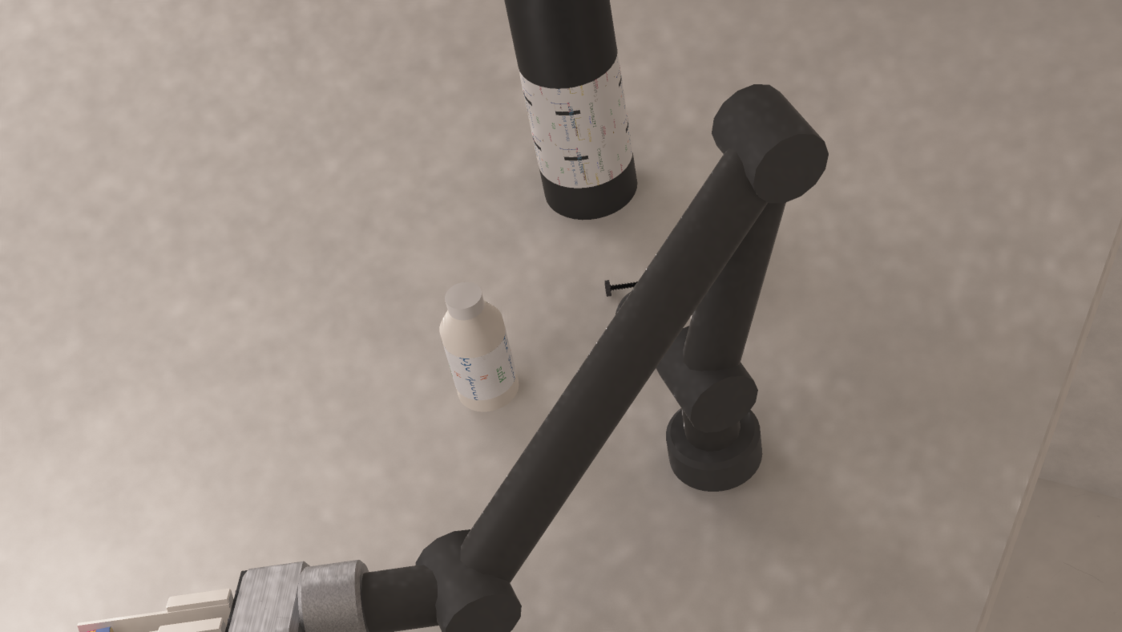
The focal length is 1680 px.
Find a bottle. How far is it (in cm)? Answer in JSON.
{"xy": [478, 350], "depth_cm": 134.8}
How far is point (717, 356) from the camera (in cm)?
122.2
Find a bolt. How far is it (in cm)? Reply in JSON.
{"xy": [617, 286], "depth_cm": 146.7}
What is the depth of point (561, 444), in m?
1.131
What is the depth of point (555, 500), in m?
1.140
